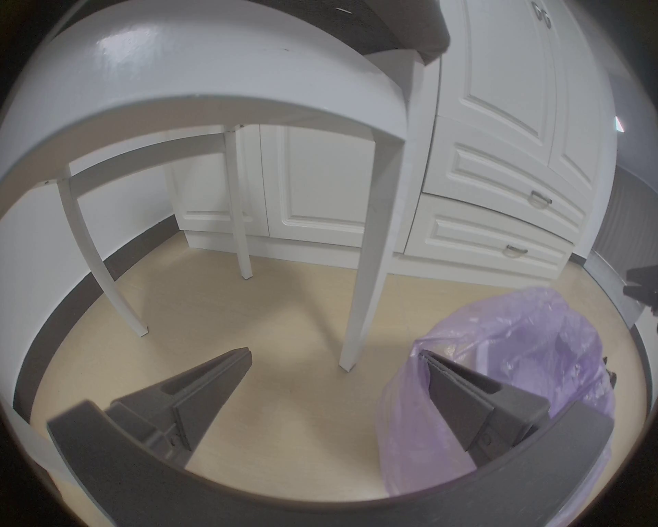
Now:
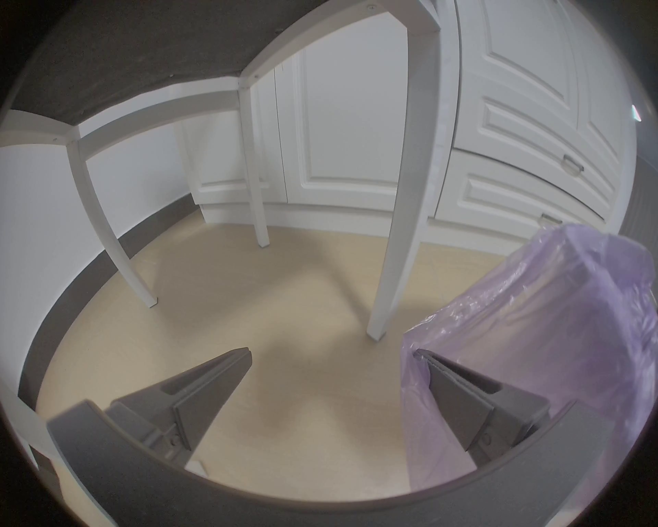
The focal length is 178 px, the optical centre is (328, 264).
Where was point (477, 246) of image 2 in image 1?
[444, 276]
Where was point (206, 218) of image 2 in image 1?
[190, 243]
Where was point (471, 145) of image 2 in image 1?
[439, 190]
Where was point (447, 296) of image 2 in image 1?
[412, 327]
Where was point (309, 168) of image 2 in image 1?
[289, 207]
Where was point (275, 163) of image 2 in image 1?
[258, 200]
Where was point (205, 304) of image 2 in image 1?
[194, 336]
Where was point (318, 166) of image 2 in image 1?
[298, 206]
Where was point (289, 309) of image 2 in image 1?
[272, 343]
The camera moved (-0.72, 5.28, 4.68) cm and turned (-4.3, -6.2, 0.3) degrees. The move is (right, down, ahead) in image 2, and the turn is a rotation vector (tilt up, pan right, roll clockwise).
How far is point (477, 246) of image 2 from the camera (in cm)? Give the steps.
Same point in image 1: (444, 276)
Lens distortion: too large to triangulate
Estimated depth ≈ 43.2 cm
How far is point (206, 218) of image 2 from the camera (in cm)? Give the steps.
Same point in image 1: (190, 243)
Lens distortion: too large to triangulate
Estimated depth ≈ 60.1 cm
